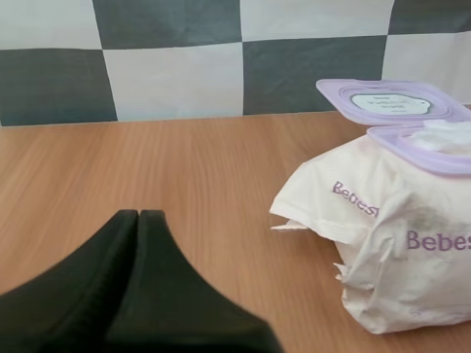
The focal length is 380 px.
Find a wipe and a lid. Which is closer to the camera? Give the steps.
Wipe: at (405, 226), depth ≈ 20.5 cm
Lid: at (383, 101), depth ≈ 29.7 cm
Depths: 20.5 < 29.7
Closer: wipe
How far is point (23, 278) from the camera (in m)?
0.281
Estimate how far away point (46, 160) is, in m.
0.416
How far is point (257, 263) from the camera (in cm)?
27.7
